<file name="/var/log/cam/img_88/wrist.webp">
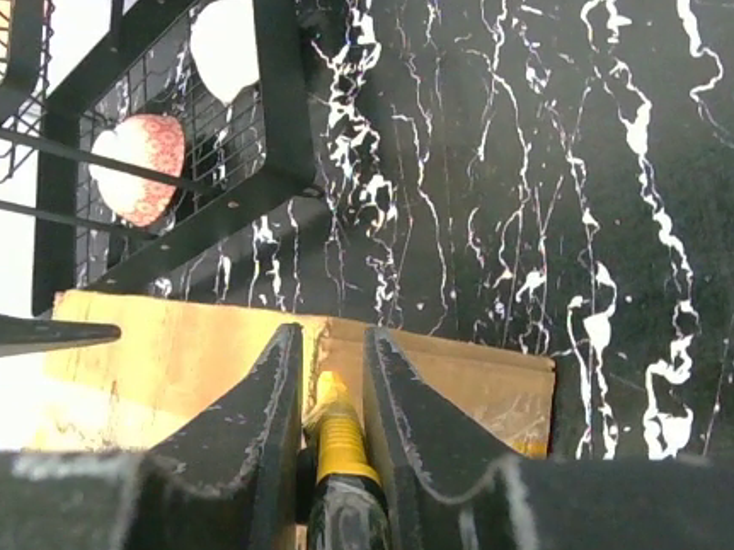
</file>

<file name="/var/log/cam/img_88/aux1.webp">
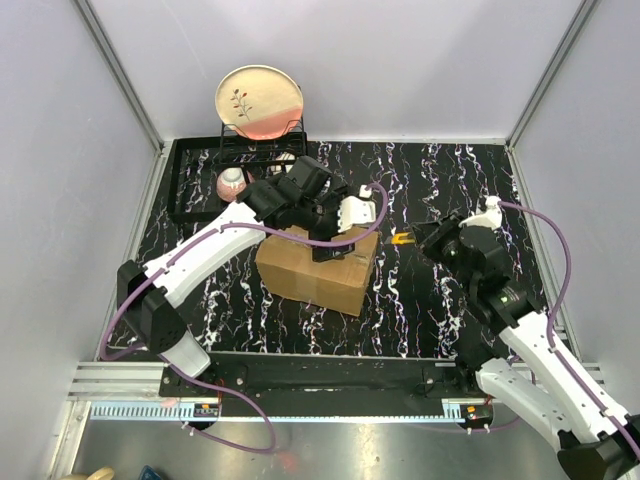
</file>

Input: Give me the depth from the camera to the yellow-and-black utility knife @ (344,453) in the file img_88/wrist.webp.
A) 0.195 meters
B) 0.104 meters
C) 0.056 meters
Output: B) 0.104 meters
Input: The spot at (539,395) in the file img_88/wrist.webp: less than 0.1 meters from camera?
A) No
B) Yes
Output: A) No
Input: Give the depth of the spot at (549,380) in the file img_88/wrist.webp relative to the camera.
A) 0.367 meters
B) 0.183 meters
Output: A) 0.367 meters
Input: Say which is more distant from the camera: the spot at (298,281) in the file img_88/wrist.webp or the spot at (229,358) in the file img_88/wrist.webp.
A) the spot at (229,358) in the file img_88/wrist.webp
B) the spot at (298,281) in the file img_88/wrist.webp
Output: B) the spot at (298,281) in the file img_88/wrist.webp
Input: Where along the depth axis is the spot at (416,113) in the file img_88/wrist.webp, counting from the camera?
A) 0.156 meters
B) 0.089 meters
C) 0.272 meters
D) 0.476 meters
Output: D) 0.476 meters
